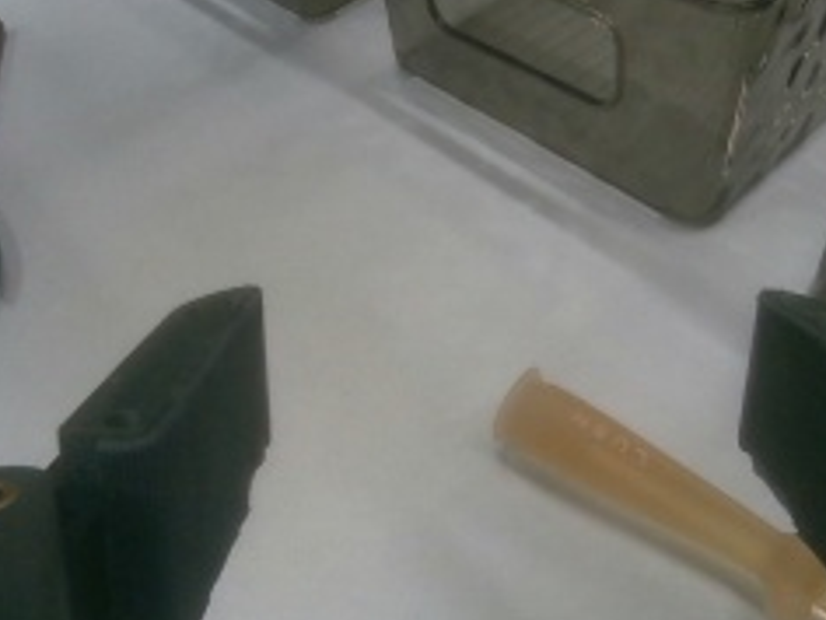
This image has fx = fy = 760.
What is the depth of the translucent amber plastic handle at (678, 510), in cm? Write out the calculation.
True size ≈ 7.8 cm
Edges: (509, 400), (817, 601)
Size in pixels = sqrt((817 - 509)^2 + (601 - 400)^2) = 368 px
Distance from the camera = focal length * true size / size in pixels = 760 * 7.8 / 368 = 16.1 cm
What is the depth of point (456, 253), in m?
0.243
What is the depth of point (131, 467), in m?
0.064
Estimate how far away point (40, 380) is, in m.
0.228
